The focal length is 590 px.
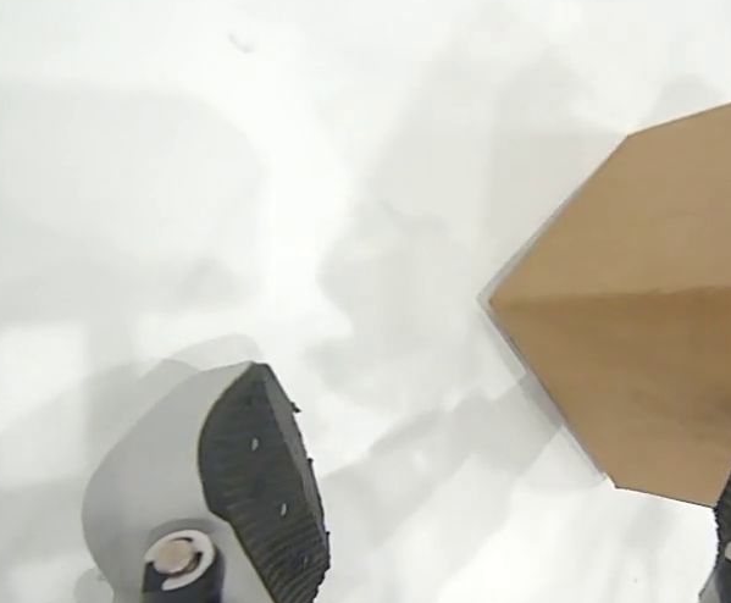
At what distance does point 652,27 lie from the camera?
0.18 meters

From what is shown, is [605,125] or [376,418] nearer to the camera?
[376,418]

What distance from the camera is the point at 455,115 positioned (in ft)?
0.51

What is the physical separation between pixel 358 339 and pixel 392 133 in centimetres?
4.9

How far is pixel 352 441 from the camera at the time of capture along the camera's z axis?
0.14 meters

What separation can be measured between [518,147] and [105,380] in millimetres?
114

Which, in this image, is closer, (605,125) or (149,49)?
(149,49)

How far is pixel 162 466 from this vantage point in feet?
0.30

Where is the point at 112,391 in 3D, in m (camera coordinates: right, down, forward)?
(-0.048, 0.018, 0.121)

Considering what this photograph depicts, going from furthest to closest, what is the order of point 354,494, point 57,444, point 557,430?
point 557,430 > point 354,494 > point 57,444

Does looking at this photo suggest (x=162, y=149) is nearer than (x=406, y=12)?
Yes

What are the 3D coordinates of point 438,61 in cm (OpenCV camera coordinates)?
(1.8, -5.8, 15.2)

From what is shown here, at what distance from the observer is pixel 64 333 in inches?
4.67

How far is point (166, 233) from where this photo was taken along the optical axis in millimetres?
126

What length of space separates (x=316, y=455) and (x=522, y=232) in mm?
82

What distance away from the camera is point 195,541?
8.1 cm

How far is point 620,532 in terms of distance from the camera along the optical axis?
182mm

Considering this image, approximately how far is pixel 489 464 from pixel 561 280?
57 millimetres

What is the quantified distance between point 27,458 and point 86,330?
0.084ft

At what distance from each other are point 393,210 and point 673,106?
0.11 meters

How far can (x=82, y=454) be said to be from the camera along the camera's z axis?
0.390 ft

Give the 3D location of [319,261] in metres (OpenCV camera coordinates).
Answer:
(-0.010, -0.009, 0.139)

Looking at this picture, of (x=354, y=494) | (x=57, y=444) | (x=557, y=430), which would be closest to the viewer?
(x=57, y=444)
